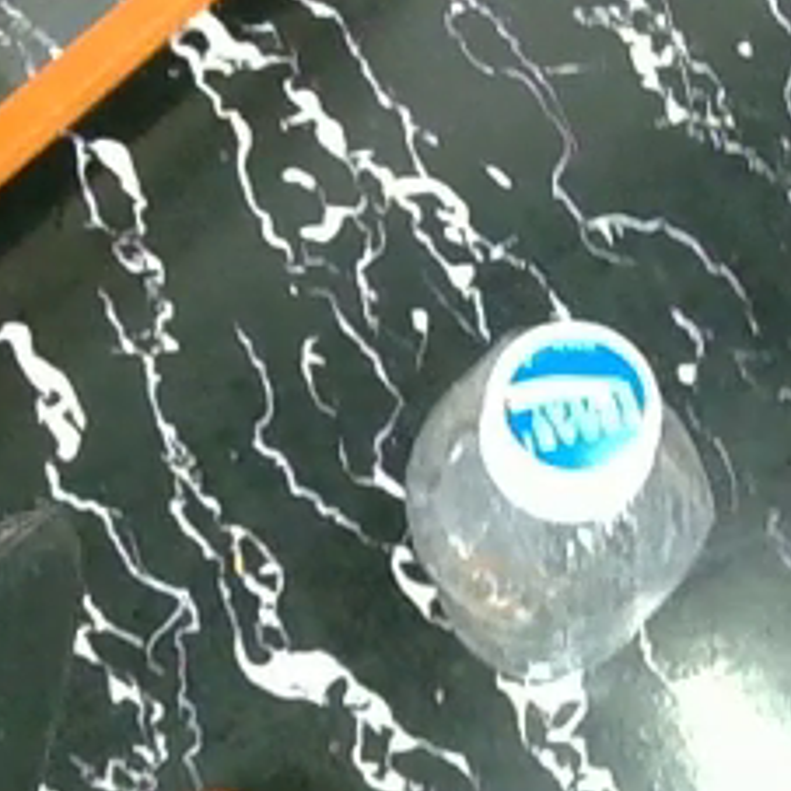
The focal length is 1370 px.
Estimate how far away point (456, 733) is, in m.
0.417
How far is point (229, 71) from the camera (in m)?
0.491
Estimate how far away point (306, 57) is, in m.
0.493
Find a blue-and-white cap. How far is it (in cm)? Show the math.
Position in the image: (572, 404)
Edges: (570, 323), (570, 519)
Apparent span = 519 - 323 = 196 px
True span ≈ 3.5 cm
Distance = focal length · true span / apparent span = 1370 · 3.5 / 196 = 24.5 cm
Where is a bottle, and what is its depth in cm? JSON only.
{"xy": [554, 484], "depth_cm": 23.6}
